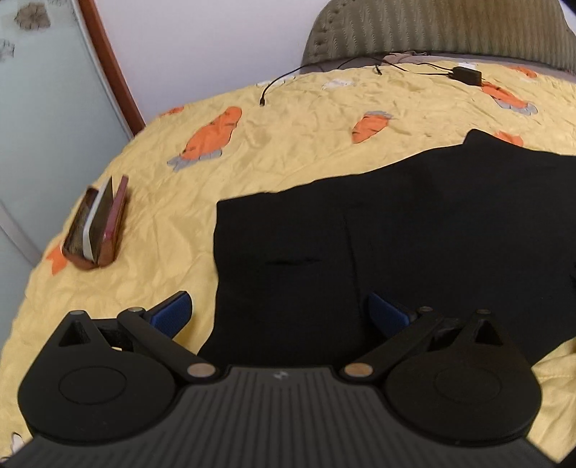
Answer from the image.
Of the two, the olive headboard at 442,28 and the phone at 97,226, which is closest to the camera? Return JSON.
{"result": "phone"}

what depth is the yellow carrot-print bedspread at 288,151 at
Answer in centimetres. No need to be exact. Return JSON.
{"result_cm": 33}

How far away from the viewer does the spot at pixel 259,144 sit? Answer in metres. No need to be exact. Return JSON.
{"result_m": 0.36}

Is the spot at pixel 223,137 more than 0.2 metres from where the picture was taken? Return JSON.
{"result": true}

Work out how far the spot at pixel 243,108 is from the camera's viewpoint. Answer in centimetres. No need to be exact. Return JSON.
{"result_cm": 51}

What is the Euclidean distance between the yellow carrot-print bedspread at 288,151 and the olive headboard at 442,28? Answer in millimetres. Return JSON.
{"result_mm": 1101}

